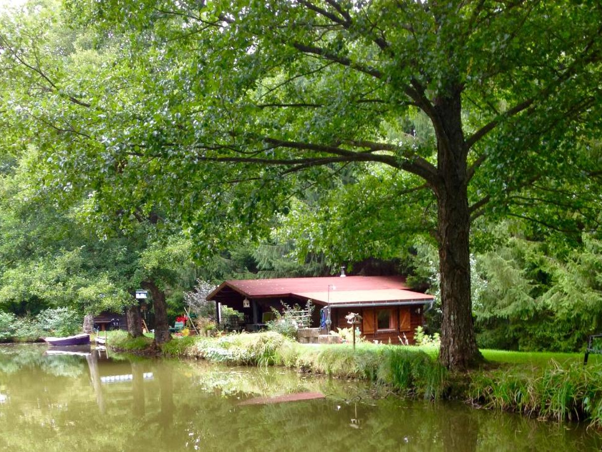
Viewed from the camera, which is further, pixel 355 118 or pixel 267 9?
pixel 355 118

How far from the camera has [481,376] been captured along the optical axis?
1141cm

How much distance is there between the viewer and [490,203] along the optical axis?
10.1 meters

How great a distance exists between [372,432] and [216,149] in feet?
18.8

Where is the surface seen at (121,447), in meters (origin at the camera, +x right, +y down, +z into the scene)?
(-3.09, 3.83, 10.29)

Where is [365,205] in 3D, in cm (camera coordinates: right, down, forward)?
(147, -46, 1355)

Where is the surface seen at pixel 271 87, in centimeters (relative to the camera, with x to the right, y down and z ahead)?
(-72, -341, 1458)

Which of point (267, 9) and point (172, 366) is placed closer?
point (267, 9)

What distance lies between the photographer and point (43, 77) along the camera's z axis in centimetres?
1345

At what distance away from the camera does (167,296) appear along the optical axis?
3644cm

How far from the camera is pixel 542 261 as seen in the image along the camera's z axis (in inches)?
719

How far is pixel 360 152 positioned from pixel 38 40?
7657 mm

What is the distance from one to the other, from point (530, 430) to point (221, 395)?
7.61 meters

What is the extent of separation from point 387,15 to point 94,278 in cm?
1777

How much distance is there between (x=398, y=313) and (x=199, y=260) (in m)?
14.6

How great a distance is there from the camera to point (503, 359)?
14073 mm

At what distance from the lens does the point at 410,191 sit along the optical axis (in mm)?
13840

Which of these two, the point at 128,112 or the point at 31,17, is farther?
the point at 31,17

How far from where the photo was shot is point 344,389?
1418 centimetres

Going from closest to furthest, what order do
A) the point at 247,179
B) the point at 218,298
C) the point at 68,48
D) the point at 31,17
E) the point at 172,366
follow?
the point at 247,179 → the point at 31,17 → the point at 172,366 → the point at 218,298 → the point at 68,48

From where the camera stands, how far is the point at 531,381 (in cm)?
1051

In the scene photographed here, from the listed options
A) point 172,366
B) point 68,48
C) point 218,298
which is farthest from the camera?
point 68,48

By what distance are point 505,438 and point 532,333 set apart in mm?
12161
